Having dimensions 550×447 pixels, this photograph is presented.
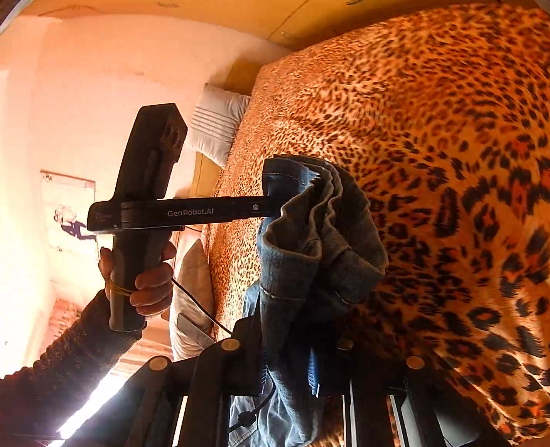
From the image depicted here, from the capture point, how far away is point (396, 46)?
0.179 metres

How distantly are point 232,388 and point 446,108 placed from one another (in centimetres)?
19.7

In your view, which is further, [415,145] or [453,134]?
[415,145]

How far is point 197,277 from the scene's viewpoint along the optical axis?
0.852 m

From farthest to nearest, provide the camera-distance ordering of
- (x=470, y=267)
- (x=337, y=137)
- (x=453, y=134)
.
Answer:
(x=337, y=137), (x=453, y=134), (x=470, y=267)

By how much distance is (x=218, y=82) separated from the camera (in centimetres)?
151.4

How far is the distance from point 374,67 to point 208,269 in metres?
0.913

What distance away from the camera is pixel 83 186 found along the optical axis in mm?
1626

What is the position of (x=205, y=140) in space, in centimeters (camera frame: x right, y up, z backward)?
(-46.6, 55.9, -148.5)

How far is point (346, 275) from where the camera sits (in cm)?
7.5

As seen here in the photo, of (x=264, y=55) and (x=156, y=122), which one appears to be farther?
(x=264, y=55)

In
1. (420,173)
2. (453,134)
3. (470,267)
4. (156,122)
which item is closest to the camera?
(470,267)

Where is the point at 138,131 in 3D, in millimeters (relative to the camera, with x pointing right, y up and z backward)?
(-130, 89, -187)

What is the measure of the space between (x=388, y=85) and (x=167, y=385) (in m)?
0.268

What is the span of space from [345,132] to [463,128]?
0.484 ft

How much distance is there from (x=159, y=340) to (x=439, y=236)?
342.4 cm

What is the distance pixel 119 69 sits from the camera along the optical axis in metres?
1.242

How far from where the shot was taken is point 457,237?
0.103 metres

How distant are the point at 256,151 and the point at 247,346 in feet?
2.117

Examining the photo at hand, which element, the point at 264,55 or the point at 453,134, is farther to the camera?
the point at 264,55

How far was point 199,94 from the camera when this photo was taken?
1532mm

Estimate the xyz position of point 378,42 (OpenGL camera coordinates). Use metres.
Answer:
(0.126, 0.229, -0.211)

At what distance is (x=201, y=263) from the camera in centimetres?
95.1
